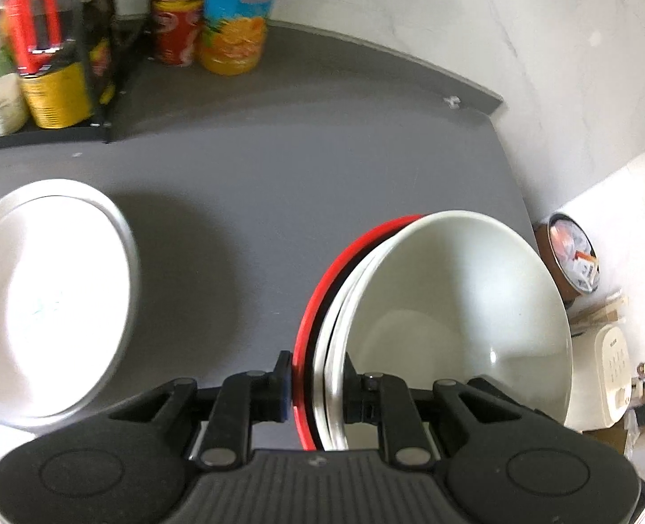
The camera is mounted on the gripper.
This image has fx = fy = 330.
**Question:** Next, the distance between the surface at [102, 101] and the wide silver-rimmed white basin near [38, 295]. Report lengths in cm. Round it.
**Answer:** 20 cm

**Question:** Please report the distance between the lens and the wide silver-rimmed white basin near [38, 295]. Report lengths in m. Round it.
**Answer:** 0.20 m

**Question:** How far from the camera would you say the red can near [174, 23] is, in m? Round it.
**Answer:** 0.29 m

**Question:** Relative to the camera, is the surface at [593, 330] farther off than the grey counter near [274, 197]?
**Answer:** yes

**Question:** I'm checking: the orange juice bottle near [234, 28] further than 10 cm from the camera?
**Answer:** yes

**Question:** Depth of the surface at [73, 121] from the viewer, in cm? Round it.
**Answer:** 25 cm

